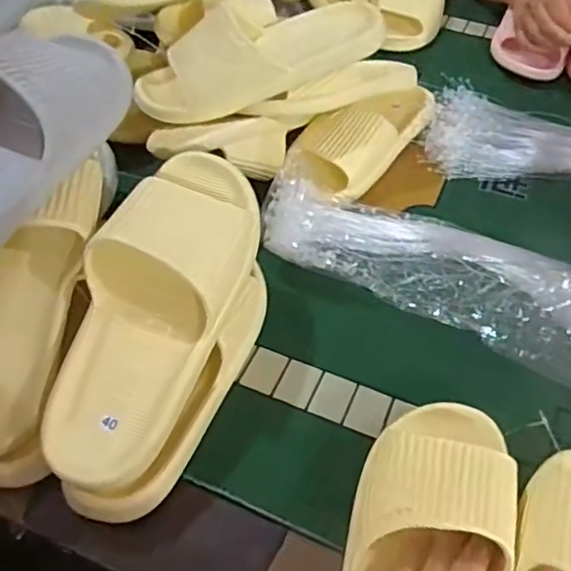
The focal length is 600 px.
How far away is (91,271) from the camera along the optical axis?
1.447ft

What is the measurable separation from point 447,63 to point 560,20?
0.514 feet

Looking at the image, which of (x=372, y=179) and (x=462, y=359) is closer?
(x=462, y=359)

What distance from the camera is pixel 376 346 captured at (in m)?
0.52

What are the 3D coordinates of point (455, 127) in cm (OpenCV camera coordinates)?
(20.1, -18.8, 68.1)

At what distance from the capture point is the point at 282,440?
473 mm

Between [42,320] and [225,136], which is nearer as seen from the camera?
[42,320]

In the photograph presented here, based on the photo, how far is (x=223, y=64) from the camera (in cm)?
58.5

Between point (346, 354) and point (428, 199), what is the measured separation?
0.23 m

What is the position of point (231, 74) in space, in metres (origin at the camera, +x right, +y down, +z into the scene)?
(-0.053, -0.210, 0.584)

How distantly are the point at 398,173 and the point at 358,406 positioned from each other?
296 millimetres

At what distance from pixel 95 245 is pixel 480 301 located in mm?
325

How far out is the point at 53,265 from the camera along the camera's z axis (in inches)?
18.62

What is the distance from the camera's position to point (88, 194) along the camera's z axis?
0.47m

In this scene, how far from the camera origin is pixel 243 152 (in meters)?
0.59

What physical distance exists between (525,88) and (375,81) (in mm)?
266

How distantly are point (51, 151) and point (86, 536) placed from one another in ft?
0.88

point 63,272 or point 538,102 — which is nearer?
point 63,272

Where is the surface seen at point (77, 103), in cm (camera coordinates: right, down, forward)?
(-14.6, -13.0, 42.9)

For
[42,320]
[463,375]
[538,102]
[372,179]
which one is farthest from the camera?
[538,102]

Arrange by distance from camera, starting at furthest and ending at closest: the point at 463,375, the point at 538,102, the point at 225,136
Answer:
1. the point at 538,102
2. the point at 225,136
3. the point at 463,375

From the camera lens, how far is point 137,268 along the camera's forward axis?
1.432ft

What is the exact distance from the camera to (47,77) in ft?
1.41
